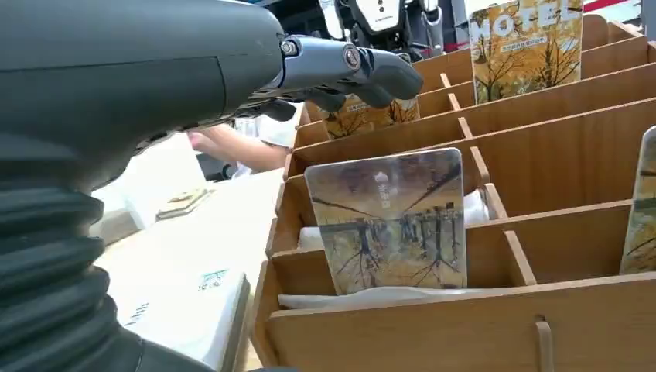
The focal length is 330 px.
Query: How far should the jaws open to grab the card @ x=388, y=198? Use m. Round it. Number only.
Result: 0.05
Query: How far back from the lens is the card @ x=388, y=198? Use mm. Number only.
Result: 110
